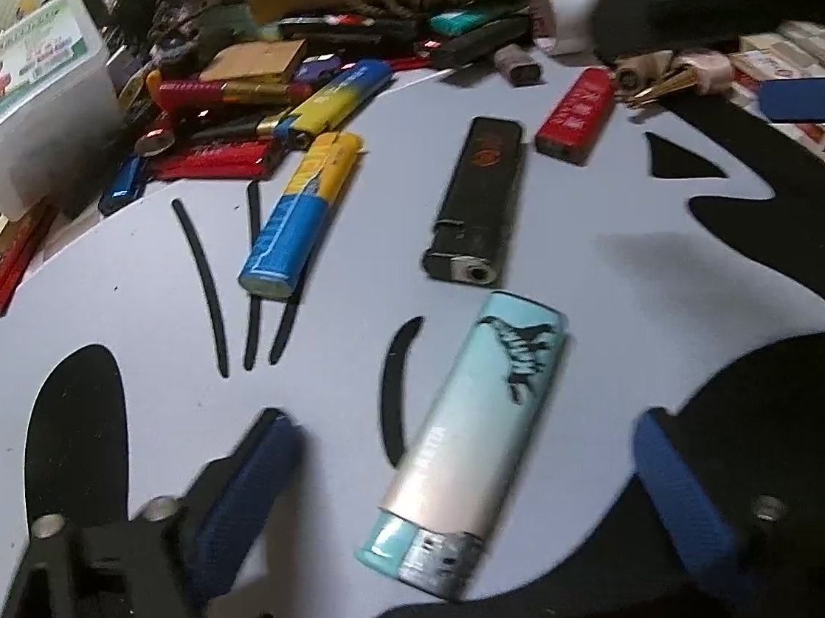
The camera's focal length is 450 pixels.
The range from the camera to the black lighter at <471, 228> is 14.2 cm.
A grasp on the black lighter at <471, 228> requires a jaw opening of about 2.3 cm.
